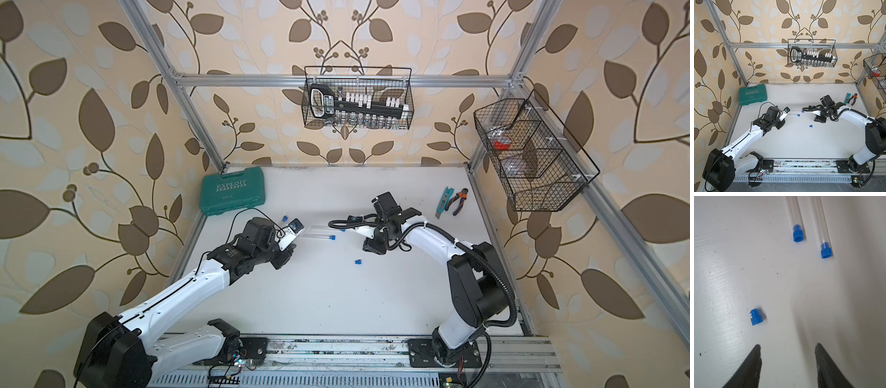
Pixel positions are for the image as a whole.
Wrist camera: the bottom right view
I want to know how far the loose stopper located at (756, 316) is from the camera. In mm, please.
Maybe 159 mm.
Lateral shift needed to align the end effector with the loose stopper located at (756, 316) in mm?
43 mm left, roughly.
